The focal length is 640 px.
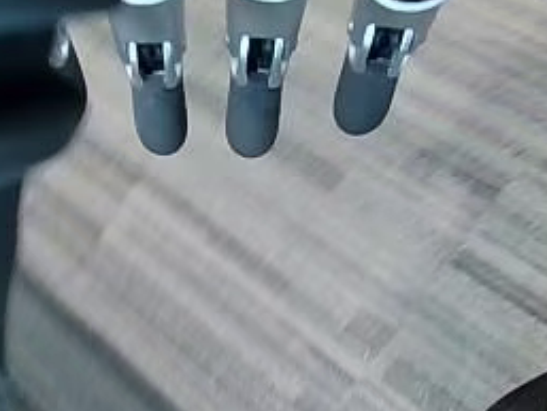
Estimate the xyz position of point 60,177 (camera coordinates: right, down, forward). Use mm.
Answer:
(-251, -33, 749)

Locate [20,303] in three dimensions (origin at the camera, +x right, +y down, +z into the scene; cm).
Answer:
(-29.5, 11.2, 71.6)

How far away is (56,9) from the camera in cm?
5.9

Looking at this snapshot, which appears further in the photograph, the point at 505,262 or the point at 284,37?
the point at 505,262

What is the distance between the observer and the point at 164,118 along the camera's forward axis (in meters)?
0.175

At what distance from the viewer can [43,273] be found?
0.718 metres

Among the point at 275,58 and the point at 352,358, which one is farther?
the point at 352,358

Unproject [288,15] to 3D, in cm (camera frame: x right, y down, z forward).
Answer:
(0.3, -4.1, 15.0)

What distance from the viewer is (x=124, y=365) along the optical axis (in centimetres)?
65.2

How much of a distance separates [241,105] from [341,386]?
1.504 ft

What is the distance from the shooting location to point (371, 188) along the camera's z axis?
0.634 m

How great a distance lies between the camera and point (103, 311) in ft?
2.227

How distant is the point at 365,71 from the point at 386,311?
46.1 centimetres

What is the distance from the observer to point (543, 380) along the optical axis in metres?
0.478

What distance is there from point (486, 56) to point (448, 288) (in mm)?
215

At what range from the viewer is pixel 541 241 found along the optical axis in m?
0.572

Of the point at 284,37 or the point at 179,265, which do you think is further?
the point at 179,265

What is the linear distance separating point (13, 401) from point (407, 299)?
0.445m

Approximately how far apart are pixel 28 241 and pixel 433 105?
46.6 centimetres

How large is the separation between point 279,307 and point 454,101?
0.818 ft

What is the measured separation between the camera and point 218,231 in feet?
2.192
